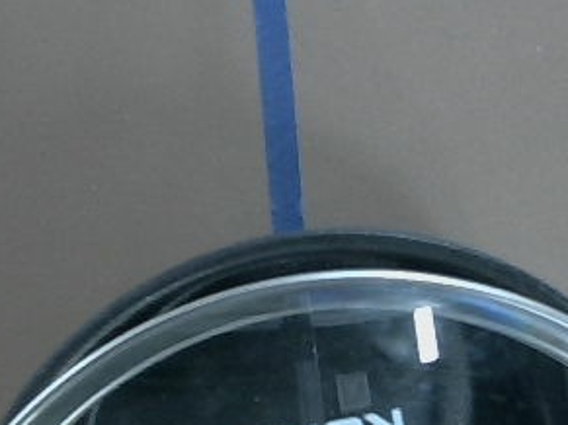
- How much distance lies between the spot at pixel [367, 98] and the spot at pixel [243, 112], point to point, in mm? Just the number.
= 39
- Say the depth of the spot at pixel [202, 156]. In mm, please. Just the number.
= 280
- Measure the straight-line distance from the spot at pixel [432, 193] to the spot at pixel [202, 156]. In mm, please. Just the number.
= 73
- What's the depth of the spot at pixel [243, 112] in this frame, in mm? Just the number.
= 280
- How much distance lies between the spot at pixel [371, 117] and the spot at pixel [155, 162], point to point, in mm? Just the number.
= 68
